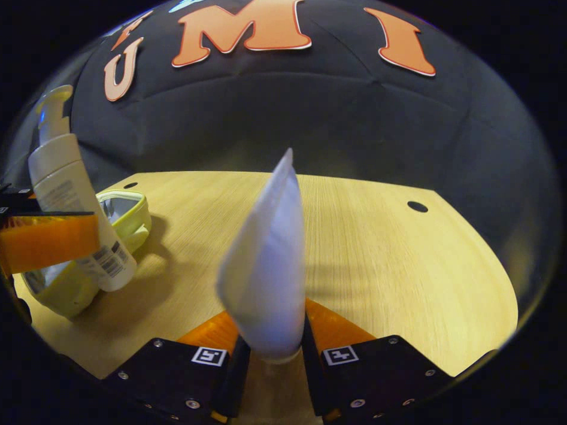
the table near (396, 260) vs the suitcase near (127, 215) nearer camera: the suitcase
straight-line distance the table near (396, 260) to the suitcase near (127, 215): 40.4 cm
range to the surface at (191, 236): 30.5 cm
